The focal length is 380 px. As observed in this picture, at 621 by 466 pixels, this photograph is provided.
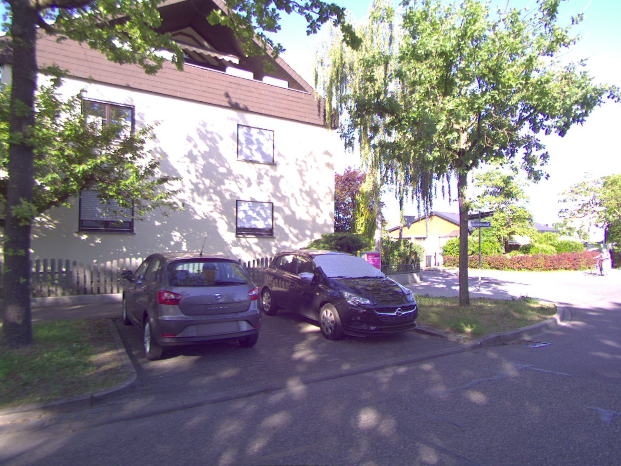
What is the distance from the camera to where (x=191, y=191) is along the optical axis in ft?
43.8

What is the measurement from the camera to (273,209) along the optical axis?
1508 cm

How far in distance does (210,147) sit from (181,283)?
9.52 metres

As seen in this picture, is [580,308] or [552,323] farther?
[580,308]

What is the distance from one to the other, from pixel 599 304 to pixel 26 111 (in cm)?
1315

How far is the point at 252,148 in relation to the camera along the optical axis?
14725 mm

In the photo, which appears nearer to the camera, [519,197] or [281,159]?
[281,159]

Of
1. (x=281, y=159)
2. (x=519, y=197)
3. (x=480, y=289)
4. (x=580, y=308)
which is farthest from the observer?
(x=519, y=197)

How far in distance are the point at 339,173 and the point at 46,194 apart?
16.2m

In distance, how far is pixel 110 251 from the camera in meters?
11.9

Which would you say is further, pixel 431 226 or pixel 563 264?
pixel 431 226

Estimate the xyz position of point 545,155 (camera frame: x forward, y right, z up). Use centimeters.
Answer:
(1084, 648, 204)

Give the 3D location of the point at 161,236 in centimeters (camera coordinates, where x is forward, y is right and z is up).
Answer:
(1277, -507, -11)

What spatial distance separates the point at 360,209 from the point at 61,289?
15.9 meters

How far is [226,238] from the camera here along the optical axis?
1399 centimetres

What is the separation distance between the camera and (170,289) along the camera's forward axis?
5.00 metres

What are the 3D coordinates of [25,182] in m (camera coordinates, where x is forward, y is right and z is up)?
(4.95, -3.82, 0.65)

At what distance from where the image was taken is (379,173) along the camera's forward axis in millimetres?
14650

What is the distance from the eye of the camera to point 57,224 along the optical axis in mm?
11159

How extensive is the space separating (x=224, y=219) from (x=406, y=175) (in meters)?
6.77

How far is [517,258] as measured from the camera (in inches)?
1058

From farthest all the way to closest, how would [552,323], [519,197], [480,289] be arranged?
[519,197] > [480,289] > [552,323]

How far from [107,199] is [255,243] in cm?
572
